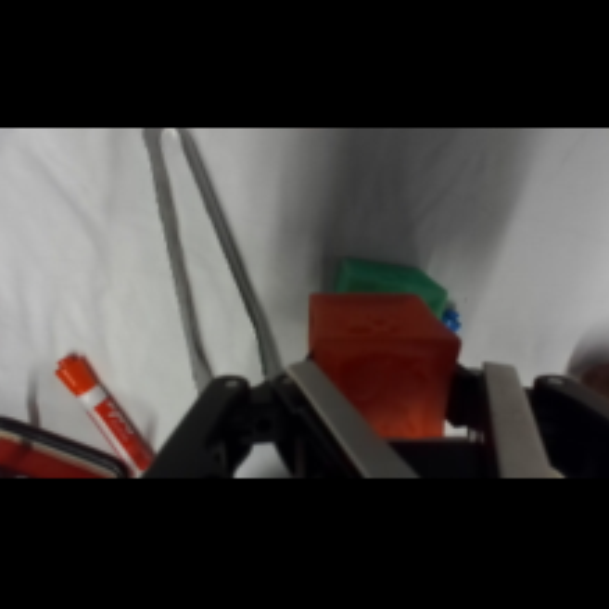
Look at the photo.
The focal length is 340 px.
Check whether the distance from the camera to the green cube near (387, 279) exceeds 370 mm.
no
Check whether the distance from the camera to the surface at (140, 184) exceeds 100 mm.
yes
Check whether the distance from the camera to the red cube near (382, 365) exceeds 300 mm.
no
